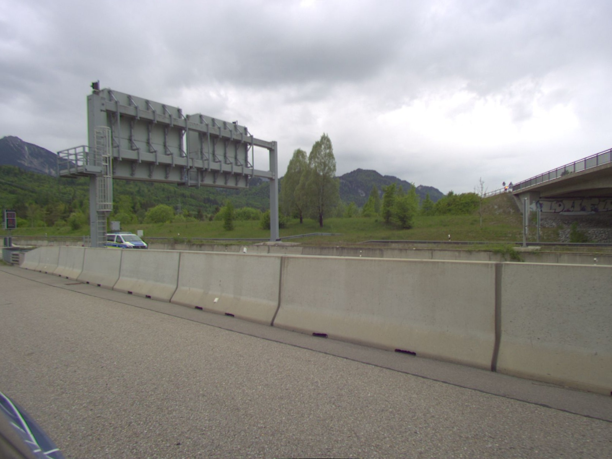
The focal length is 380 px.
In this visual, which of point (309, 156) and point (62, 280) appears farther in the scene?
point (309, 156)

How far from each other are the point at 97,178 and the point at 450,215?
55908 mm

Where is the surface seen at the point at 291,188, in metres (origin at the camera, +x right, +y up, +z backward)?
(-2.43, 6.90, -66.68)

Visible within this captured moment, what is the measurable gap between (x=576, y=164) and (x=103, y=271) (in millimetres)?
45732

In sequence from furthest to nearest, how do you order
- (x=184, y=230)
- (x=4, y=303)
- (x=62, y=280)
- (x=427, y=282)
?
1. (x=184, y=230)
2. (x=62, y=280)
3. (x=4, y=303)
4. (x=427, y=282)

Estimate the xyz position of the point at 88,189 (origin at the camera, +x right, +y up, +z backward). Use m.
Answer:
(-11.81, 2.10, -21.36)

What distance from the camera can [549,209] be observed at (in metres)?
55.5

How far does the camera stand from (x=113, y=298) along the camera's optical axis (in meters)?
9.92

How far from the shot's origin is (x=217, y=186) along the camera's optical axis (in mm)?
29127

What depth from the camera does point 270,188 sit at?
110 feet

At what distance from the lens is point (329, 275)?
5754 millimetres

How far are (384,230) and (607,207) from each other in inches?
1217

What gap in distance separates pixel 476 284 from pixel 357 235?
45.8m

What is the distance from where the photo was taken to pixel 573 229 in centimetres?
4231

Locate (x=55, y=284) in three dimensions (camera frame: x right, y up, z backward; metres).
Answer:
(-8.21, -1.76, -12.93)

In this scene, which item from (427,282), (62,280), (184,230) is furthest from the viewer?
(184,230)

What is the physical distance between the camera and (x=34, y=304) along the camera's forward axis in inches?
354

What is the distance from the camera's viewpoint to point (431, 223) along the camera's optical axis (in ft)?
194

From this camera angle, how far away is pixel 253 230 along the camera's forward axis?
69.1m

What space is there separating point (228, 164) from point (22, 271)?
14.5 metres

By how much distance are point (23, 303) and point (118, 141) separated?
52.7 feet

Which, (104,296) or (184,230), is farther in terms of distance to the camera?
(184,230)
